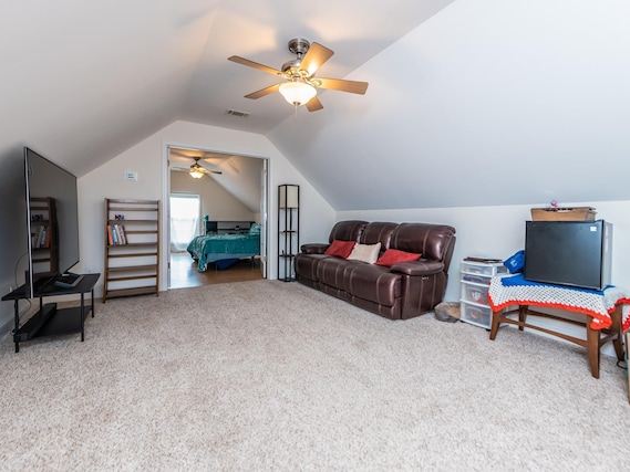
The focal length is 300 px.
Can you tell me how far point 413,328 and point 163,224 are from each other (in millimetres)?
3569

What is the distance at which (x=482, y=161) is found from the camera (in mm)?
2854

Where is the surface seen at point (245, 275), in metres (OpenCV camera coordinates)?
(-1.29, 0.74, 5.61)

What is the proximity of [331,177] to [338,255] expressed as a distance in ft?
4.21

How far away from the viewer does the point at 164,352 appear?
7.80 ft

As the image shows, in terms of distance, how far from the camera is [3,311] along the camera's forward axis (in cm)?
271

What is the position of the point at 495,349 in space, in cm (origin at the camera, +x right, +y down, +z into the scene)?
(147, 93, 247)

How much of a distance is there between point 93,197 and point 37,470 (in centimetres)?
357

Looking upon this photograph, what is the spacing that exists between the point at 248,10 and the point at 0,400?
9.38 feet

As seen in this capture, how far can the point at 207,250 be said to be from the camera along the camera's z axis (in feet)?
19.4

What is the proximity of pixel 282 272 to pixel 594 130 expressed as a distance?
4.34 metres

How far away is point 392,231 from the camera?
162 inches

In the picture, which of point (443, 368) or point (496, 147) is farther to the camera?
point (496, 147)

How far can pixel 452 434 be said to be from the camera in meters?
1.49

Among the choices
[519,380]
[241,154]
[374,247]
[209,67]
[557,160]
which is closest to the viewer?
[519,380]

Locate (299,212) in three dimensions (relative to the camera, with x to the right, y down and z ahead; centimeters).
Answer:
(-27, -41, 537)

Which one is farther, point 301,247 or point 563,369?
point 301,247

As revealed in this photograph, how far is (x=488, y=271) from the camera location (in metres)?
2.91

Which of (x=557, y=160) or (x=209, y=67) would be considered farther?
(x=209, y=67)

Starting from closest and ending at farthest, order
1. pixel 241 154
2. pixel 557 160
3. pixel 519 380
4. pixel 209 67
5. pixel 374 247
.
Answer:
pixel 519 380, pixel 557 160, pixel 209 67, pixel 374 247, pixel 241 154

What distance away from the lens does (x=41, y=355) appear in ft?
7.50

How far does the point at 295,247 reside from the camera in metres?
5.47

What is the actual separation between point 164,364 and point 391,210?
11.6 feet
